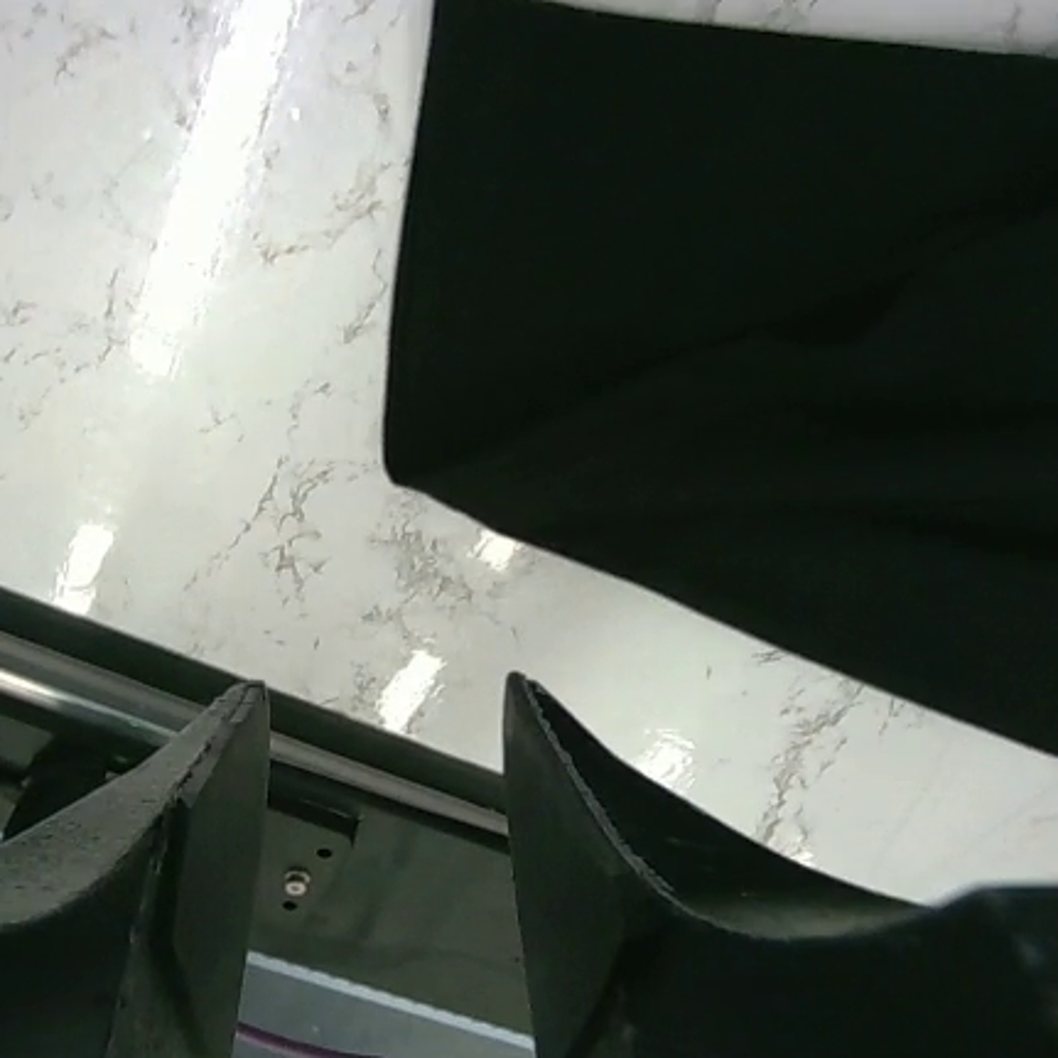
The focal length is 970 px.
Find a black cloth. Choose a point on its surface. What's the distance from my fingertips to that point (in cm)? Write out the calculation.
Where the fingertips would meet: at (381, 704), depth ~ 14.9 cm
Black cloth: at (779, 330), depth ~ 25.8 cm
Ahead = object depth - fingertip depth = 25.8 - 14.9 = 10.9 cm
Right of the fingertips ~ 10.6 cm
Down from the fingertips ~ -8.7 cm
Straight-line distance = sqrt(ahead**2 + right**2 + down**2) = sqrt(10.9**2 + 10.6**2 + (-8.7)**2) = 17.5 cm
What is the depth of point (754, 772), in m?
0.370
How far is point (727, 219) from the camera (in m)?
0.246
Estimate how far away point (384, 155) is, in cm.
24.9
